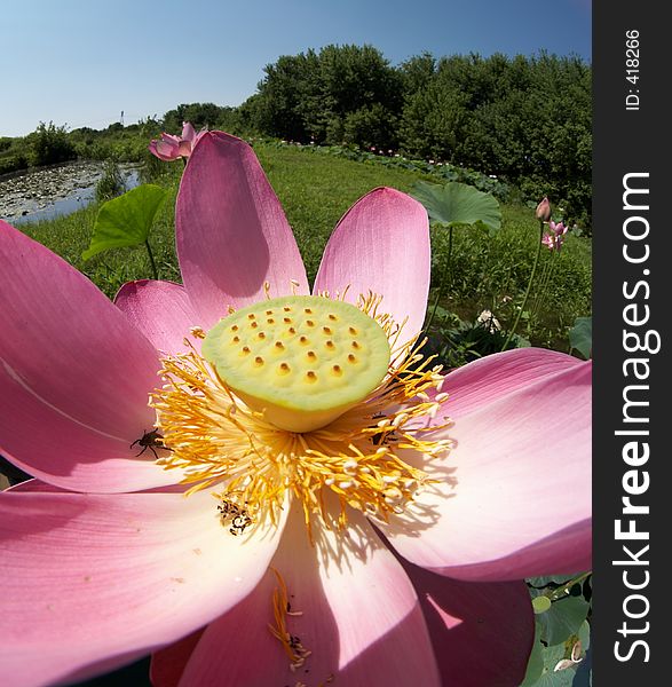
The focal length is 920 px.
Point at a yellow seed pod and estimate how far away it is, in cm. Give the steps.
Position in the image: (299, 357)
Endpoints: (203, 353), (388, 362)
Size in pixels = sqrt((388 - 203)^2 + (362 - 353)^2) = 185 px
True size ≈ 4.4 cm
Depth = focal length * true size / size in pixels = 920 * 4.4 / 185 = 21.9 cm
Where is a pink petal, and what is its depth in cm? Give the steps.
Position in the image: (329, 621)
Endpoints: (157, 685), (416, 598)
Size in pixels = sqrt((416 - 157)^2 + (685 - 598)^2) = 273 px
True size ≈ 5.9 cm
Depth = focal length * true size / size in pixels = 920 * 5.9 / 273 = 19.9 cm
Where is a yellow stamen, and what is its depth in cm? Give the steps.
Position in the image: (305, 455)
Endpoints: (163, 439), (449, 441)
Size in pixels = sqrt((449 - 163)^2 + (441 - 439)^2) = 286 px
True size ≈ 7.0 cm
Depth = focal length * true size / size in pixels = 920 * 7.0 / 286 = 22.5 cm
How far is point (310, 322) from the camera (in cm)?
22.3
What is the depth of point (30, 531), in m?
0.194
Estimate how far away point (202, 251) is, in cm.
23.8
